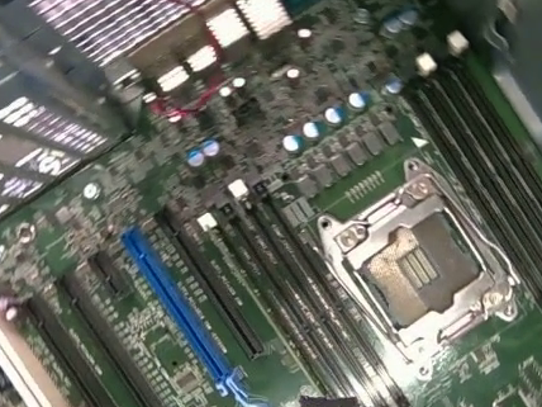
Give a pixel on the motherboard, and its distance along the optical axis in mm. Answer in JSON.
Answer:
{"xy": [333, 171], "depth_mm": 264}

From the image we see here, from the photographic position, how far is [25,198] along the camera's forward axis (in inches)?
10.37

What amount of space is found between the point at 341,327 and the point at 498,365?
0.088 meters

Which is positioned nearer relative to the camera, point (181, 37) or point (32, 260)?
point (181, 37)

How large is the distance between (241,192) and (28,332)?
136 millimetres

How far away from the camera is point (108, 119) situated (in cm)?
24.5

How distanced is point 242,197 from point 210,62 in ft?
0.227

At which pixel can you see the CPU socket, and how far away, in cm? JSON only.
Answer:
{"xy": [415, 261], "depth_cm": 25.9}

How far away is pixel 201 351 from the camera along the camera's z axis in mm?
252

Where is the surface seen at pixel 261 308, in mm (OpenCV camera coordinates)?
(-5, 56, 262)

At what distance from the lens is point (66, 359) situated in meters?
0.255

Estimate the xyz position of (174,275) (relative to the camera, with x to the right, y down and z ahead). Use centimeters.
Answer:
(-5.1, 3.8, 26.6)

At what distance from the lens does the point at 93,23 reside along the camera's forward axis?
20.0cm

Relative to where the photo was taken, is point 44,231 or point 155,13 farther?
point 44,231

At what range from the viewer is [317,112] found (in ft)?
0.879

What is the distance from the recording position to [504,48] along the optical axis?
24.7 cm

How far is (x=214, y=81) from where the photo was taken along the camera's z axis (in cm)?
27.1

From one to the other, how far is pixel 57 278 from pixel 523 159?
254mm
